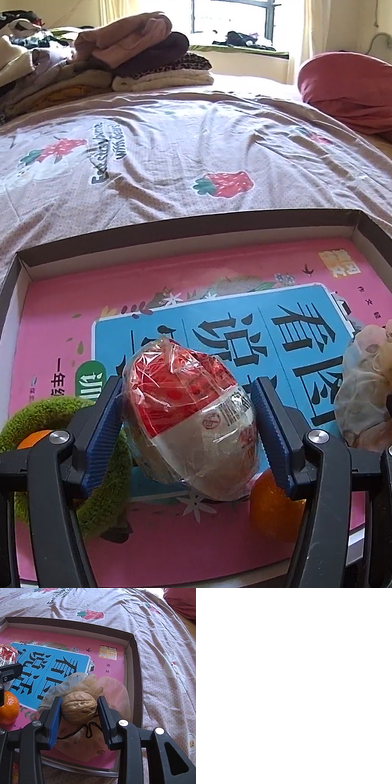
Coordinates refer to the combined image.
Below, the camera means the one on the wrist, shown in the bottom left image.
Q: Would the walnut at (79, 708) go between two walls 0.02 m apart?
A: no
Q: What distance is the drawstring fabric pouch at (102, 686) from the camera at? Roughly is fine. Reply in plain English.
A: Around 0.12 m.
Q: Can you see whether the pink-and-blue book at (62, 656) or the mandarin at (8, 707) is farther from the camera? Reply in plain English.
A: The pink-and-blue book is farther.
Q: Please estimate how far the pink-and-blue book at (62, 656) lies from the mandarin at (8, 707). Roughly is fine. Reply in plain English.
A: Roughly 0.12 m.
